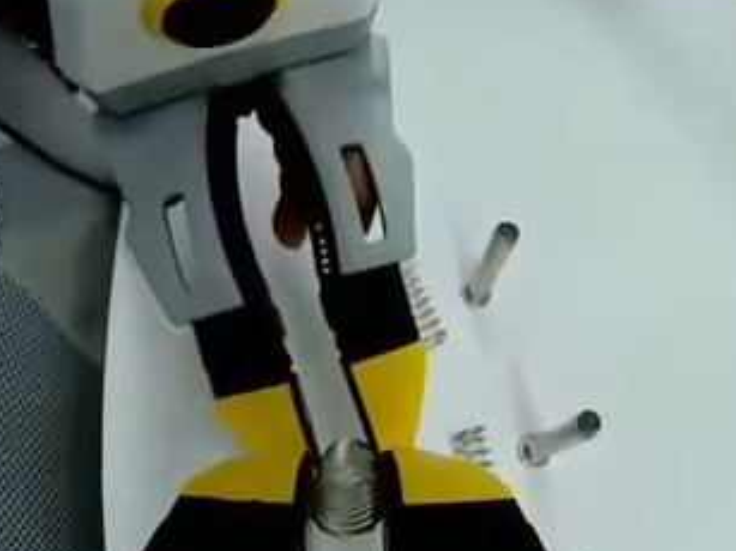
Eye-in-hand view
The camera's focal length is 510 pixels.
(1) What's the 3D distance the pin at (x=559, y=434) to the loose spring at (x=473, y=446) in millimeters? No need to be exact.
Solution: 49 mm
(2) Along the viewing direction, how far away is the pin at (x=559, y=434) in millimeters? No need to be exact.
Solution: 186 mm
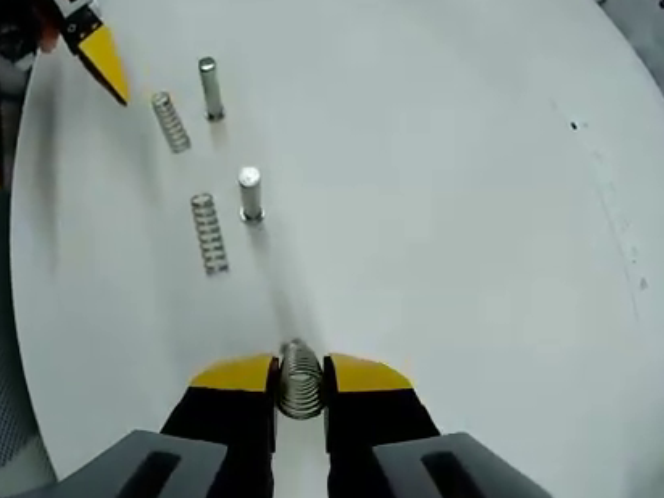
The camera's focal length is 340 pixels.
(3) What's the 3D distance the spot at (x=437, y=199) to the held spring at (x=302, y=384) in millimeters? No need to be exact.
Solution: 186 mm
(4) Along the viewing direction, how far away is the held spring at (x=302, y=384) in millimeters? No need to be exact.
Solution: 114 mm
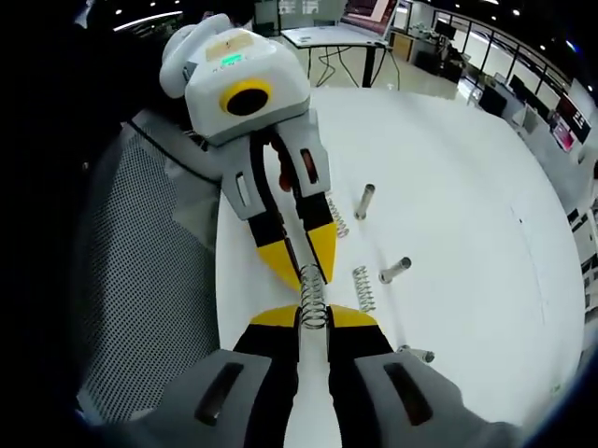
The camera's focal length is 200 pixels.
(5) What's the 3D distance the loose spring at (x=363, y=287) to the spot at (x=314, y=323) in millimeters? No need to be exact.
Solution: 118 mm
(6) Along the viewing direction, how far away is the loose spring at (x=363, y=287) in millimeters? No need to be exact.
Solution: 209 mm
